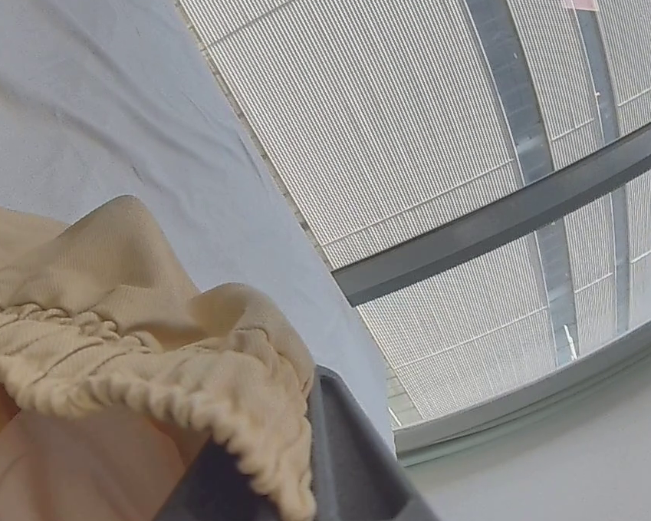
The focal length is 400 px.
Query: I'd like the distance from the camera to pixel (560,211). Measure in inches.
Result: ~53.0 inches
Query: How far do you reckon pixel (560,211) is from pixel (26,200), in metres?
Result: ~1.543 metres
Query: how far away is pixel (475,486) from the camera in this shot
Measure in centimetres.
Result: ~181.1 centimetres
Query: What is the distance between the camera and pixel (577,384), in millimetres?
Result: ~1774 millimetres
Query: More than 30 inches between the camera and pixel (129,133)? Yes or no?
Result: No
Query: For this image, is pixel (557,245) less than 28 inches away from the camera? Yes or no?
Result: No
